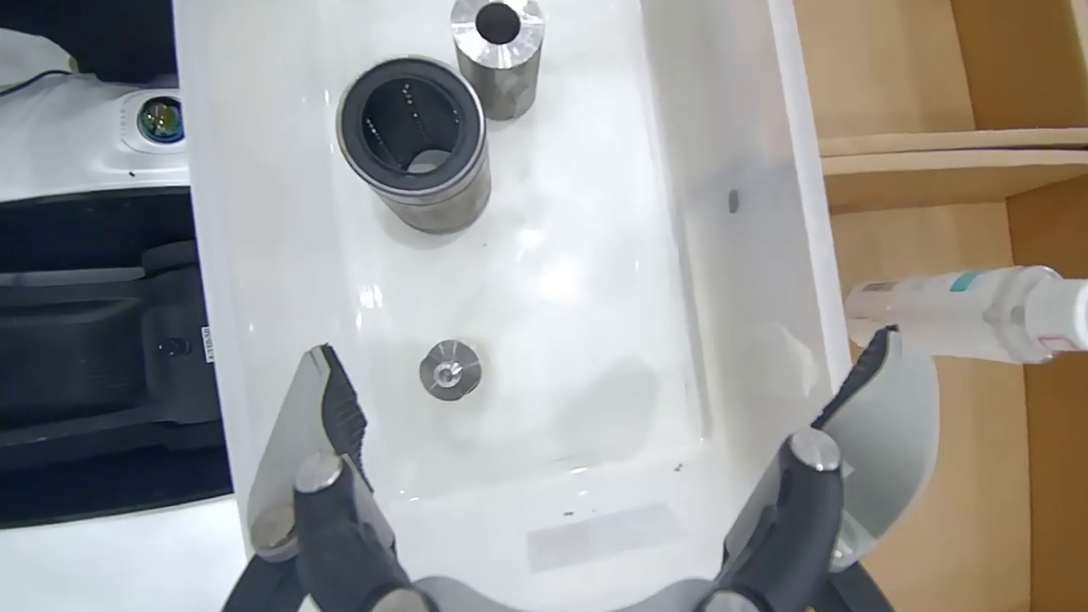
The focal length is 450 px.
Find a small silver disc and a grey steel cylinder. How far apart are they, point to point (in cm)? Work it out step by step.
Small silver disc: at (452, 369), depth ≈ 18.7 cm
Grey steel cylinder: at (496, 51), depth ≈ 18.1 cm
Offset across the image ≈ 13.1 cm
Depth offset = 18.7 - 18.1 = 0.6 cm
Distance = sqrt(offset across the image^2 + depth offset^2) = sqrt(13.1^2 + 0.6^2) = 13.1 cm
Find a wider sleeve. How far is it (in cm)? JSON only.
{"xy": [412, 151], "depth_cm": 21.3}
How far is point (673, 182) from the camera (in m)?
0.24
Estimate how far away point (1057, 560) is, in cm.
26.0
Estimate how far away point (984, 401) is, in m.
0.27
